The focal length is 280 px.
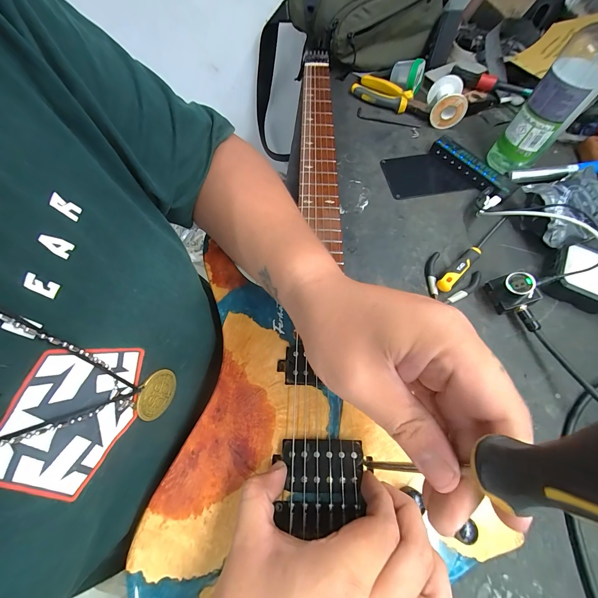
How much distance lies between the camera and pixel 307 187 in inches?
14.41

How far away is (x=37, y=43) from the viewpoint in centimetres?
15.7

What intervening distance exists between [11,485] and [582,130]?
2.586 ft

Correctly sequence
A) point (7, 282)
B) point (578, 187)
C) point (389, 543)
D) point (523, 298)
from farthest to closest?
point (578, 187) → point (523, 298) → point (389, 543) → point (7, 282)

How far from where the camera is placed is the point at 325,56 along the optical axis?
1.618 ft

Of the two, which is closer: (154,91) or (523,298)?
(154,91)

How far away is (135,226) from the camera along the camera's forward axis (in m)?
0.214

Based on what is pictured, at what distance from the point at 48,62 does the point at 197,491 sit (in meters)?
0.312

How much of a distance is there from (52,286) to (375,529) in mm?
241

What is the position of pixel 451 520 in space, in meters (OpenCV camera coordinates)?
(0.070, 0.102, 0.128)

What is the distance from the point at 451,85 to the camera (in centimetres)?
46.3

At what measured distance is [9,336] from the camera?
142 millimetres

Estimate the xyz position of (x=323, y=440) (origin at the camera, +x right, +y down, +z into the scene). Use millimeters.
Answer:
(22, 125, 247)

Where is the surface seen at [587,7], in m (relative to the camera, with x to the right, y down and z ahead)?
(0.510, -0.515, 0.491)

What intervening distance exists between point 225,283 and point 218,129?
0.159 m

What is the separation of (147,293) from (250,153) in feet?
0.589

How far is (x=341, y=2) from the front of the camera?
0.469 meters

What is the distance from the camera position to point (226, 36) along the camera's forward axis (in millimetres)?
648

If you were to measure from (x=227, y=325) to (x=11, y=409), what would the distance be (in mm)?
169

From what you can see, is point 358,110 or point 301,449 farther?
point 358,110

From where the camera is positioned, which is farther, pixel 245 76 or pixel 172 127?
pixel 245 76

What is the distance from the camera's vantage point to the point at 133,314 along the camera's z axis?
0.203m

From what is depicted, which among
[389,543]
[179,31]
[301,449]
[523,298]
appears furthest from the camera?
[179,31]
